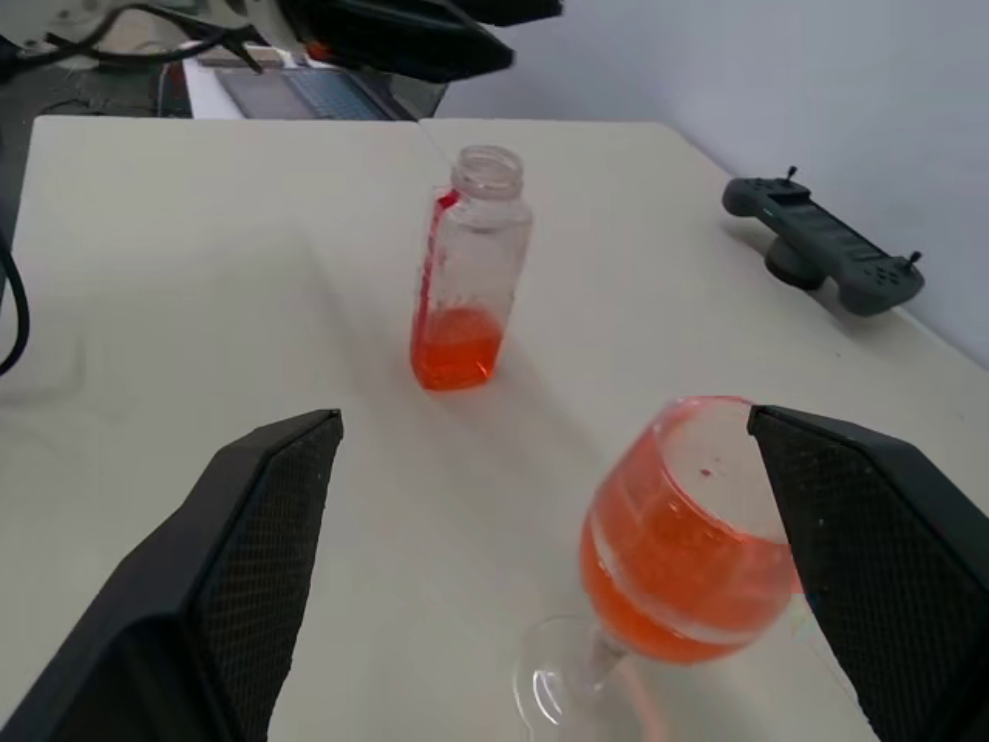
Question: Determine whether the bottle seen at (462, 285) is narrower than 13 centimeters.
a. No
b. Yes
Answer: b.

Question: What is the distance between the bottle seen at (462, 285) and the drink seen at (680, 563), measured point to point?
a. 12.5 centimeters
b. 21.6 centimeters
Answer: b.

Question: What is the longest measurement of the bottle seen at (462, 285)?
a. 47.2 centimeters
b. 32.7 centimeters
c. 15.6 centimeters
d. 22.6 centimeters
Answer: c.

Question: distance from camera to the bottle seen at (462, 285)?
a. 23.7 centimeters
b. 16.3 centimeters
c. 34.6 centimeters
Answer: c.

